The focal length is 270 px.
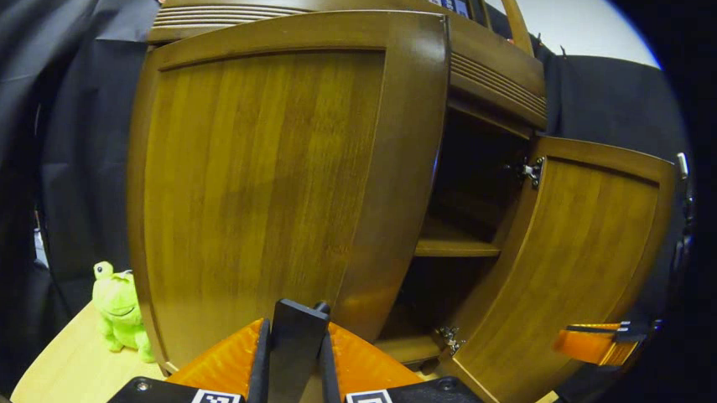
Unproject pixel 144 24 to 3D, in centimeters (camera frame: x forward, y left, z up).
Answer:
(36.0, 48.3, 51.7)

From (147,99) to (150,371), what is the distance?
21.24 inches

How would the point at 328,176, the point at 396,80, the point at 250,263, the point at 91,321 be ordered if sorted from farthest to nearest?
the point at 91,321 > the point at 250,263 > the point at 328,176 > the point at 396,80

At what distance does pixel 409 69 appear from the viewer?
121 millimetres

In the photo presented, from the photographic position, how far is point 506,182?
1.311 ft

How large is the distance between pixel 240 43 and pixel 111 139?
551 mm

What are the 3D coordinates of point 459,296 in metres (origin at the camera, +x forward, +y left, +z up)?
(0.481, -0.210, -0.207)

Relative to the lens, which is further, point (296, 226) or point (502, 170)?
point (502, 170)

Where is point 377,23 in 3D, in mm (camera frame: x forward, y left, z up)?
(117, -18, 109)

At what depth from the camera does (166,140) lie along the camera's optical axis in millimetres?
179

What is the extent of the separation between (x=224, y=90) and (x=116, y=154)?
53.6cm

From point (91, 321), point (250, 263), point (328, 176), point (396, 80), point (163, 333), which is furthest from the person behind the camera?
point (91, 321)

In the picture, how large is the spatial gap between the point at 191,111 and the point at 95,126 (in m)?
0.507

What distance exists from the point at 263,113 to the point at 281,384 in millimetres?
192

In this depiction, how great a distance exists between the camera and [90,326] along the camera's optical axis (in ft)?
0.982

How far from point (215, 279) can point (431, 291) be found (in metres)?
0.507

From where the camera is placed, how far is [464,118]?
33.5cm

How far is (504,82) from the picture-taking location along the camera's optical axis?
11.17 inches

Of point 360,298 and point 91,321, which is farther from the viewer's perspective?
point 91,321

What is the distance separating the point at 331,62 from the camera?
0.134 meters

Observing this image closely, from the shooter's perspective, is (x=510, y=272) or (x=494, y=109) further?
(x=510, y=272)

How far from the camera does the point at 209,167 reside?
0.552 feet

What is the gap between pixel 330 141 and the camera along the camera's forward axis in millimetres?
147
